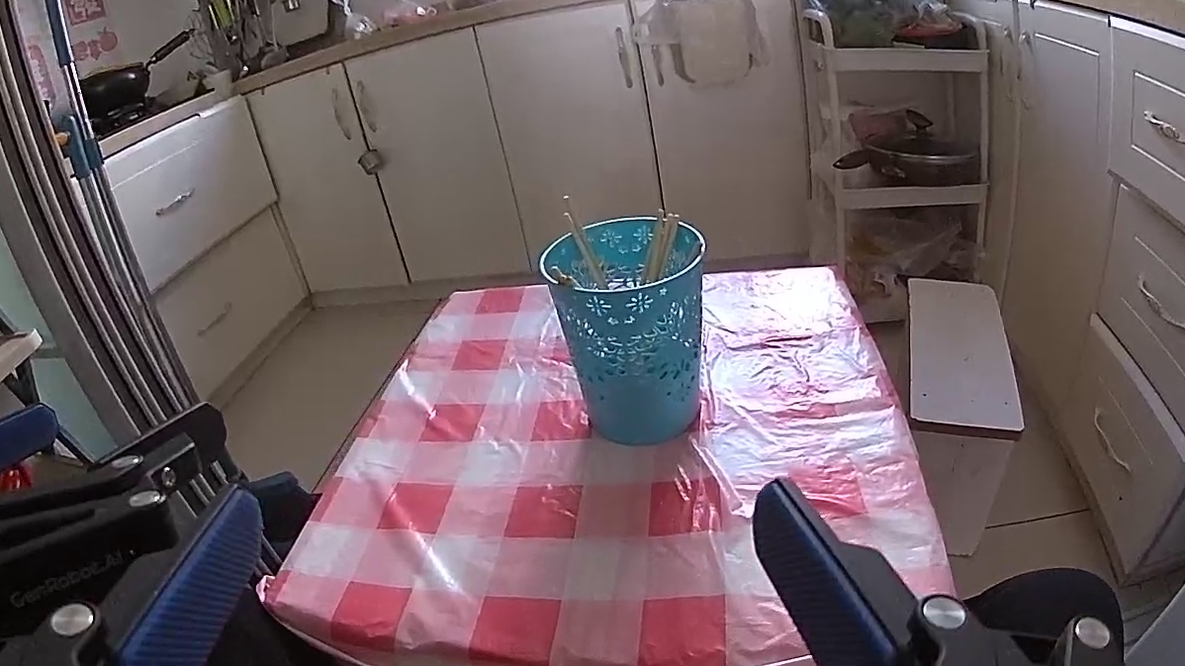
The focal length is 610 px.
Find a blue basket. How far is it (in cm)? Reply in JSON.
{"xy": [632, 338], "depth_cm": 44.1}
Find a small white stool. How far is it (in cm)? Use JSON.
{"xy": [966, 415], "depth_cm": 60.6}
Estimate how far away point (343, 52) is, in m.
1.437
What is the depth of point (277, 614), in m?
0.414
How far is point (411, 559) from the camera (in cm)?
44.3
